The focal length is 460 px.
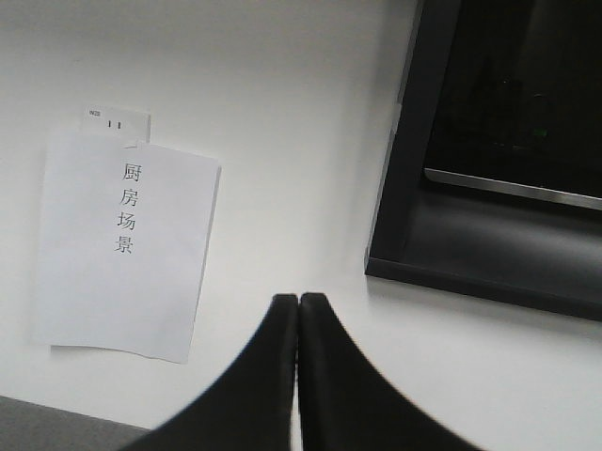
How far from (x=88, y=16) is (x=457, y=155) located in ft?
1.53

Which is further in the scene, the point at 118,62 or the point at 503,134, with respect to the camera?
the point at 118,62

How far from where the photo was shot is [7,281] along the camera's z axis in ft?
2.10

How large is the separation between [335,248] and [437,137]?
0.18 metres

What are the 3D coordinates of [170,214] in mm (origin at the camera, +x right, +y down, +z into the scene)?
(-169, 6, 594)

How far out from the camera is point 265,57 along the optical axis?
55.0cm

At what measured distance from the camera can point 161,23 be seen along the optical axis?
21.82 inches

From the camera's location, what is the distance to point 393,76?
540 millimetres

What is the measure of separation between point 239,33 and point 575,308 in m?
0.50

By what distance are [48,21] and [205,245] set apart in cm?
33.3

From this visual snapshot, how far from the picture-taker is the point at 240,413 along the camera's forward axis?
66mm

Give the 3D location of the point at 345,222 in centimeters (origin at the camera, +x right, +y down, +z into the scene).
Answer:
(5.4, 1.5, 58.0)

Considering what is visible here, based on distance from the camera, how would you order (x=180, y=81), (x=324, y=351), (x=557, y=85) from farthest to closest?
(x=180, y=81), (x=557, y=85), (x=324, y=351)

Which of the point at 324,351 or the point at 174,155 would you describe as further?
the point at 174,155

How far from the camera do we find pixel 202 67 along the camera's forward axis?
55.9 cm

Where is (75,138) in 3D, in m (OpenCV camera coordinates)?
(-0.283, -0.089, 0.581)

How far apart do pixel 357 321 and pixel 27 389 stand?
0.49 meters

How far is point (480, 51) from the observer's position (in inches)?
20.03

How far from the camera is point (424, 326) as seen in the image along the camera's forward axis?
59.5 cm

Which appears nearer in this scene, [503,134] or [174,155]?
[503,134]

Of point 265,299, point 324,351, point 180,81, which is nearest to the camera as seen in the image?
point 324,351

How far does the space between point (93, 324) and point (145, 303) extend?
0.08 m

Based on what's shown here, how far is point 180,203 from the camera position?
59.1 cm
